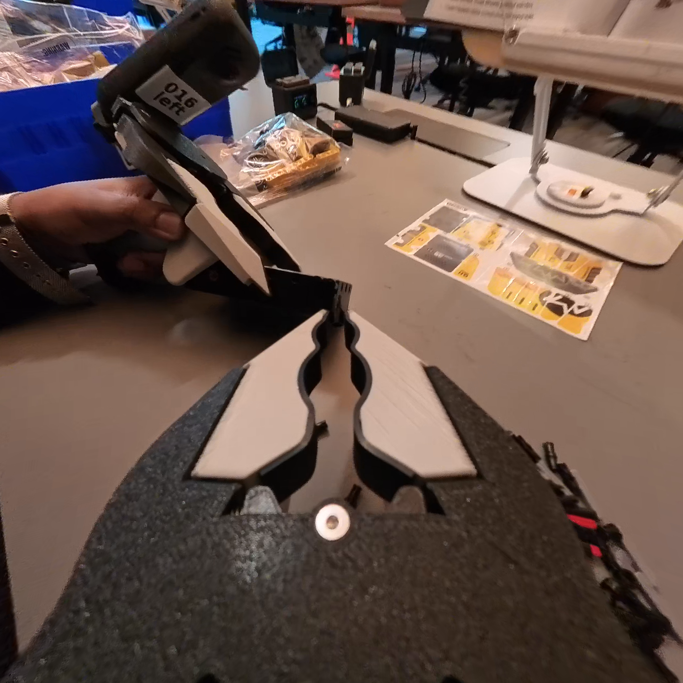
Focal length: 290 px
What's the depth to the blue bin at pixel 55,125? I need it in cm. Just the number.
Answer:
29.4
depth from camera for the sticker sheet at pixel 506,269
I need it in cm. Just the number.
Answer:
27.4
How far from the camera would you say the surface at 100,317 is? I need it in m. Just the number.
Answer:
0.232
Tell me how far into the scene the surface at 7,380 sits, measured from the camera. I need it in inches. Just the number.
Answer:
7.7
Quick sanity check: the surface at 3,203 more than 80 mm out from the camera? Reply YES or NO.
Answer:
YES
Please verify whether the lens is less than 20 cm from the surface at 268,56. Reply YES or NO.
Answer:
NO
